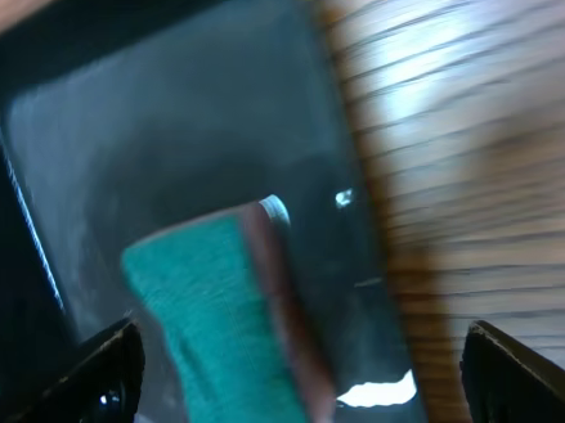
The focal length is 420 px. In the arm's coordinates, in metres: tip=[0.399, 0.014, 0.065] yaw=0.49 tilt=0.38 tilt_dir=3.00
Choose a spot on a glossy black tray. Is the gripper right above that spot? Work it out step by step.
Glossy black tray: at (140, 113)
Where the gripper would land: (358, 244)
Gap right in the picture ≈ -0.098 m
Gap up in the picture ≈ 0.049 m
Picture right, in the arm's axes = (cos(yaw), sin(yaw)) = (cos(0.49), sin(0.49)) = (0.882, 0.471)
Picture up, in the arm's axes = (-sin(yaw), cos(yaw)) = (-0.471, 0.882)
Move = gap right × picture right + gap up × picture up = -0.098 × (0.882, 0.471) + 0.049 × (-0.471, 0.882) = (-0.110, -0.003) m
New position = tip + move = (0.399, 0.014) + (-0.110, -0.003) = (0.289, 0.011) m
Length of the move = √((-0.110)² + (-0.003)²) = 0.110 m
Lined up (within 0.02 m)? 0.110 ≥ 0.02, so no
